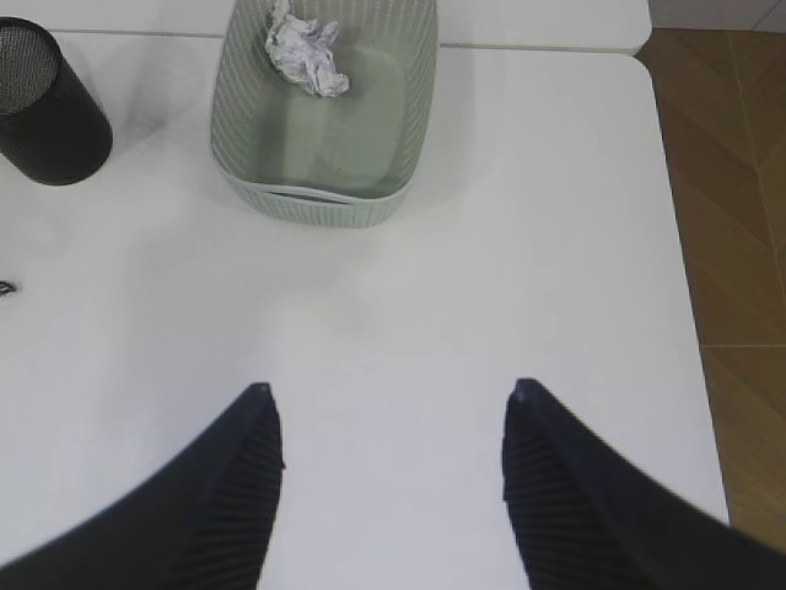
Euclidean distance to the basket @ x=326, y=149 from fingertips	0.43 metres.
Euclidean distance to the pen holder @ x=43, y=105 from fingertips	0.40 metres.
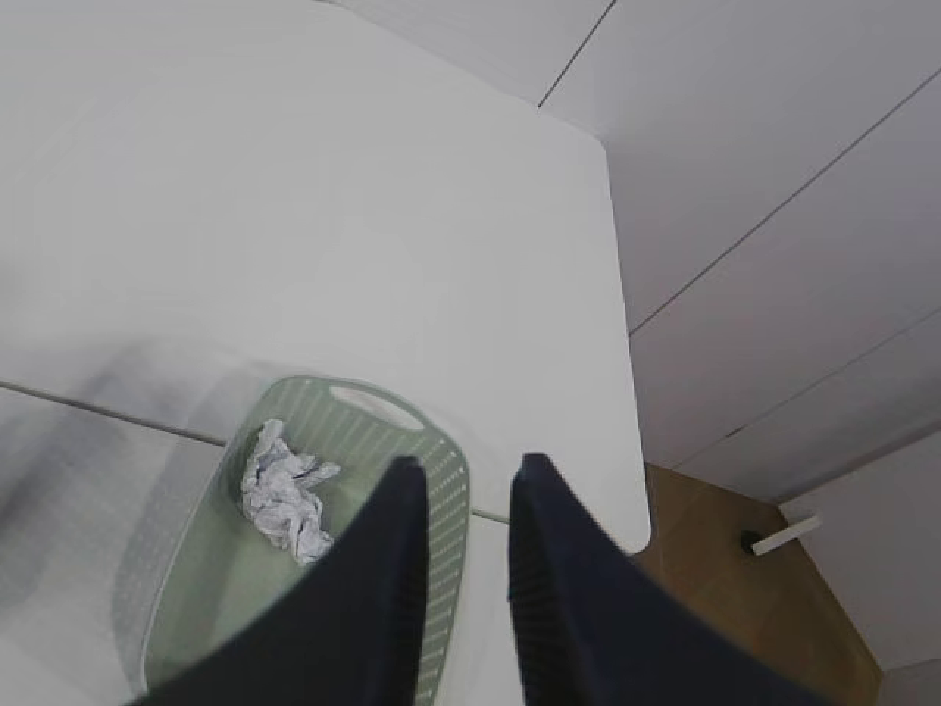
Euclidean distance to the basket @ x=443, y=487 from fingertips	0.38 metres.
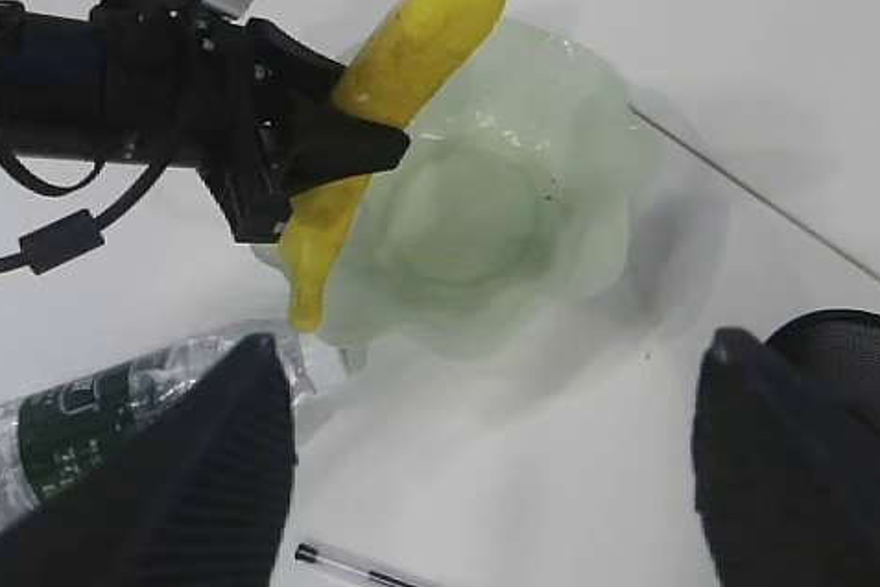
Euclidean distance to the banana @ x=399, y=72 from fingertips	0.25 metres.
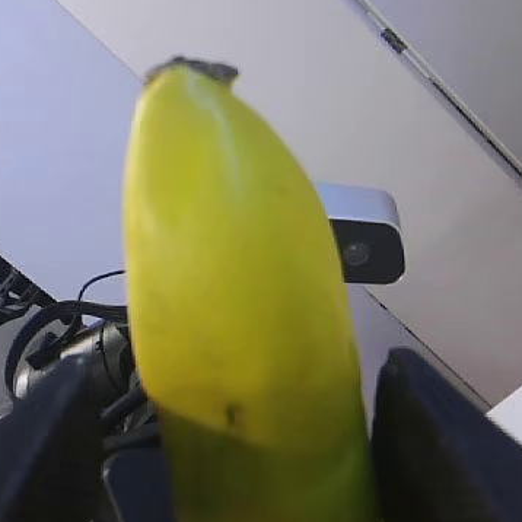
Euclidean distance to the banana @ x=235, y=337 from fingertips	0.02 metres.
